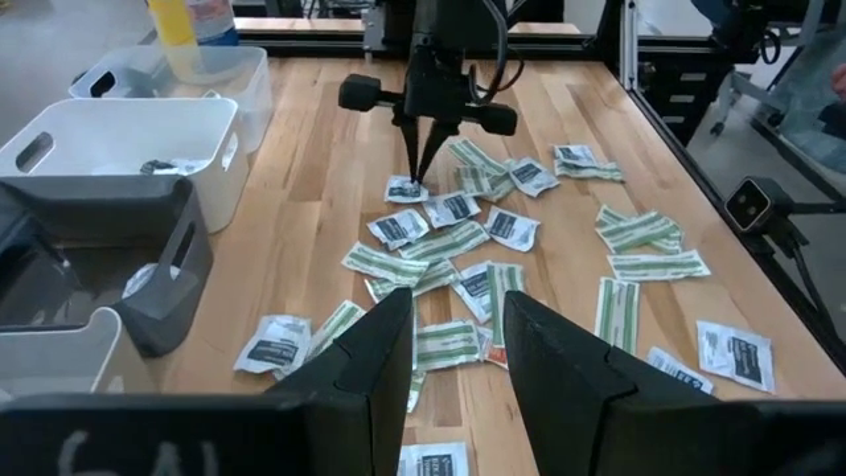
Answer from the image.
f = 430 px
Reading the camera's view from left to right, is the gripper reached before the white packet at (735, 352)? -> yes
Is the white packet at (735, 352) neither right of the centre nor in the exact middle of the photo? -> no
